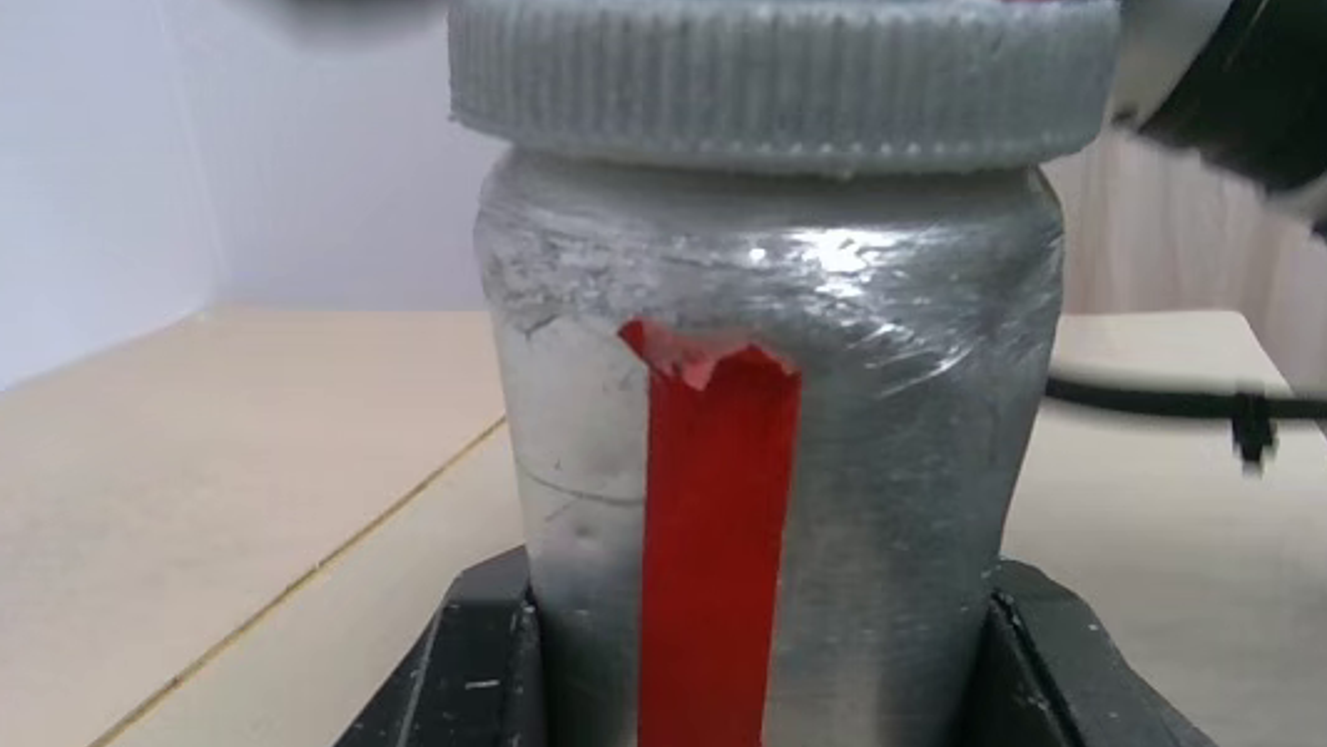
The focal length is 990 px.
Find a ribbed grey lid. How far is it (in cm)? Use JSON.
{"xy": [728, 73], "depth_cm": 5.6}
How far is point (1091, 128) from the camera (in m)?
0.064
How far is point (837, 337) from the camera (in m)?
0.060
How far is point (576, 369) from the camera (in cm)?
6.6
